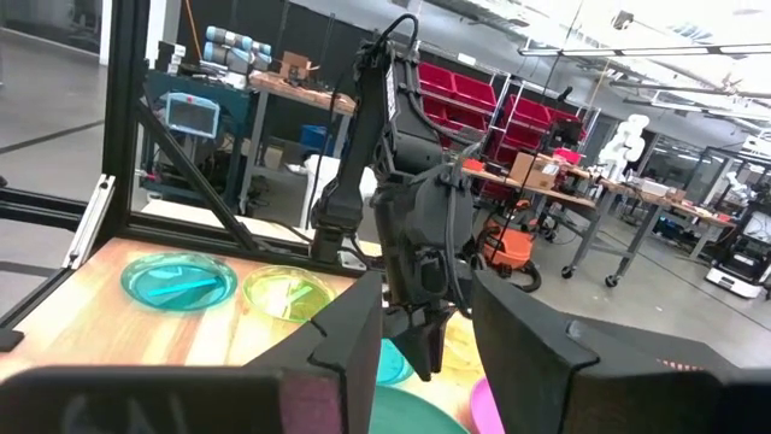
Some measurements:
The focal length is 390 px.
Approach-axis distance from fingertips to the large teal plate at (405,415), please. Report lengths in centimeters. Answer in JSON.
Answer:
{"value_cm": 25.6}
